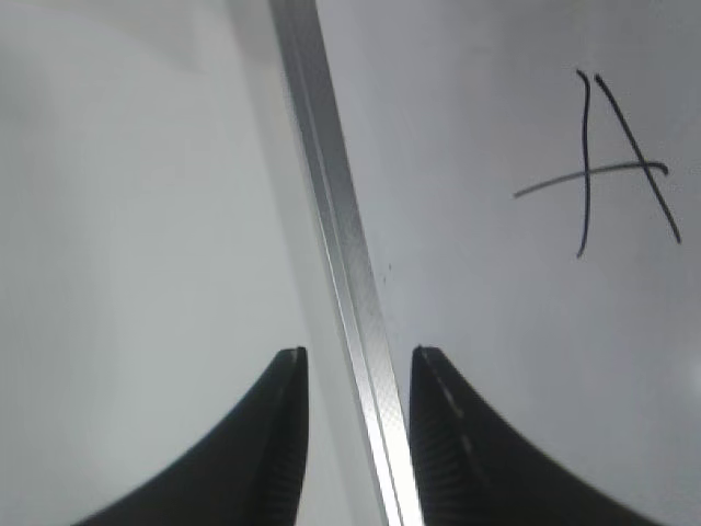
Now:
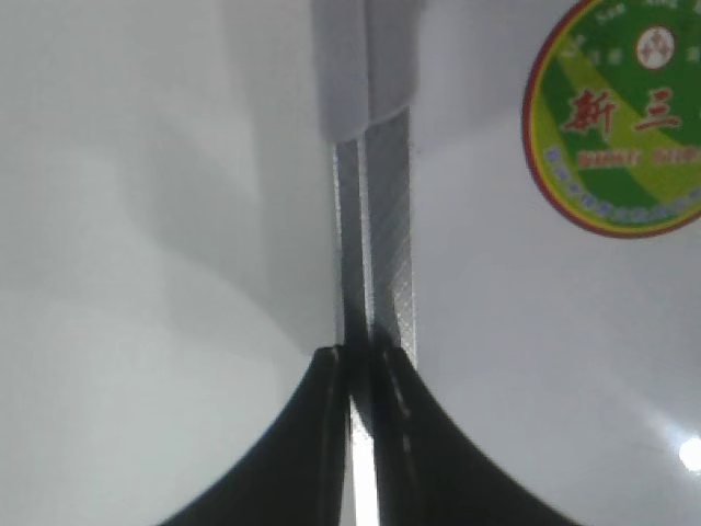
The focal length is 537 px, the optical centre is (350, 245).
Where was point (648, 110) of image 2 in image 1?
out of view
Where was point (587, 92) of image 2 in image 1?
out of view
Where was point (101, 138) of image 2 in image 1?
out of view
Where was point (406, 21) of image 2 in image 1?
out of view
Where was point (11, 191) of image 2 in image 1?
out of view
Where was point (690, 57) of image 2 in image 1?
out of view
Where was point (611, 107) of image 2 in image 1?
out of view
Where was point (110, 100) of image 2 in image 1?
out of view
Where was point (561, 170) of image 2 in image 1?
out of view
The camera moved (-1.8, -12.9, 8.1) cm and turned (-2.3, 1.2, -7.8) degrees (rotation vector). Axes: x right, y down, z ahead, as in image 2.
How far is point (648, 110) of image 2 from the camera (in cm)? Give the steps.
Same point in image 1: out of view, so can't triangulate
Depth: about 10.8 cm
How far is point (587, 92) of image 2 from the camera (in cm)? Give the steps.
Same point in image 1: out of view, so can't triangulate
Depth: about 10.7 cm
